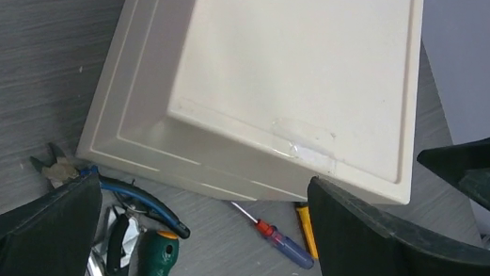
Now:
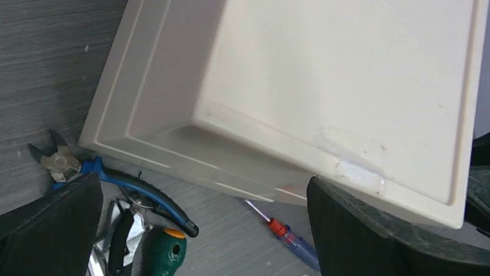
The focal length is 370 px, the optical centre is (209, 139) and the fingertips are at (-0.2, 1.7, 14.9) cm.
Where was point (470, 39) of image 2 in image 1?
[407, 43]
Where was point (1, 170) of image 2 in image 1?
[6, 182]
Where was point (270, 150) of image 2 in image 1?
[233, 136]
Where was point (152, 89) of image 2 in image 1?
[136, 95]
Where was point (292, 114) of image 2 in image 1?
[249, 107]
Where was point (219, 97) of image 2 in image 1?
[188, 93]
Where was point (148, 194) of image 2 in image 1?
[141, 199]
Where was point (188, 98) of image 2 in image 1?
[164, 96]
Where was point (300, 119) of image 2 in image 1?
[256, 111]
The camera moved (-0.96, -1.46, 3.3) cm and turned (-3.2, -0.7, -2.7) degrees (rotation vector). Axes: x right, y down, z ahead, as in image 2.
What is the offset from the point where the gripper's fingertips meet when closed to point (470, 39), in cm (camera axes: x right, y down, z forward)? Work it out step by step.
Same point in image 1: (407, 43)
Lens distortion: small
Corrected for the turn = (407, 43) rotated by (3.2, 0.7, 2.7) degrees = (421, 30)
Shift in x = 421 − 470 = -49 px
Pixels from centre = 421 − 209 = 212 px
Depth = (focal length × move right − pixels from centre × move ahead) / shift = (370 × (-0.96) − 212 × 3.3) / (-49) = (-355.2 − 699.6) / (-49) = -1054.8 / (-49) = 21.5 cm
Right of the camera ≈ 15.4 cm
Down from the camera ≈ -6.0 cm
From the fingertips = (right, down, depth) − fingertips = (15.4, -6.0, 21.5) − (-0.2, 1.7, 14.9) = (15.6, -7.7, 6.6) cm
If I closed now, would that point be between the fingertips? no
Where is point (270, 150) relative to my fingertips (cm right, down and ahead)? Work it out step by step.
Same point in image 1: (233, 136)
Lens distortion: small
Corrected for the turn = (233, 136) rotated by (3.2, 0.7, 2.7) degrees = (238, 117)
Shift in y = 117 − 150 = -33 px
Pixels from centre = 117 − 139 = -22 px
Depth = (focal length × move down − pixels from centre × move ahead) / shift = (370 × (-1.46) − (-22) × 3.3) / (-33) = (-540.2 − (-72.6)) / (-33) = -467.6 / (-33) = 14.2 cm
Right of the camera = (x − centre x) × depth / focal length = (270 − 209) × 14.2 / 370 = 2.3 cm
Down from the camera = (y − centre y) × depth / focal length = (150 − 139) × 14.2 / 370 = 0.4 cm
From the fingertips = (right, down, depth) − fingertips = (2.3, 0.4, 14.2) − (-0.2, 1.7, 14.9) = (2.5, -1.3, -0.7) cm
If I closed now, would that point be between the fingertips? maybe
